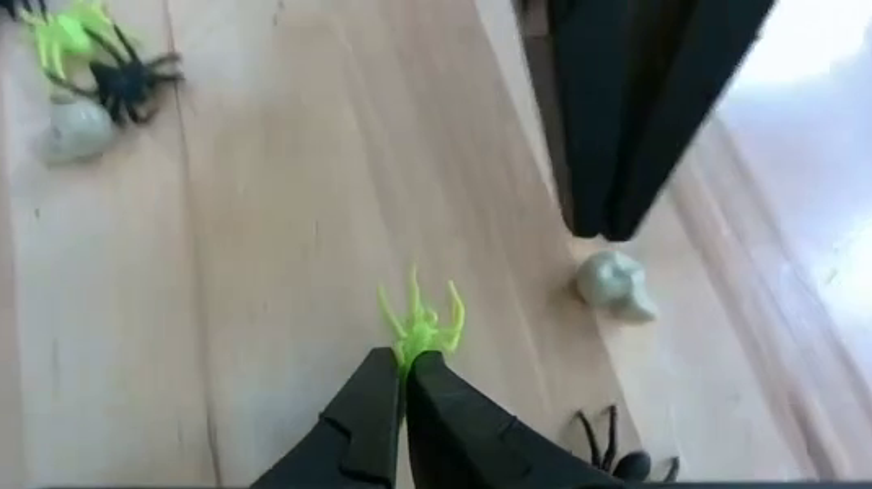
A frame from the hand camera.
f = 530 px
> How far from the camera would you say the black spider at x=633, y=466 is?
115 mm.
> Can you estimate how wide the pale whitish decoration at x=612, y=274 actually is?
17 mm.
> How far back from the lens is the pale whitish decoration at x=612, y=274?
123 mm.
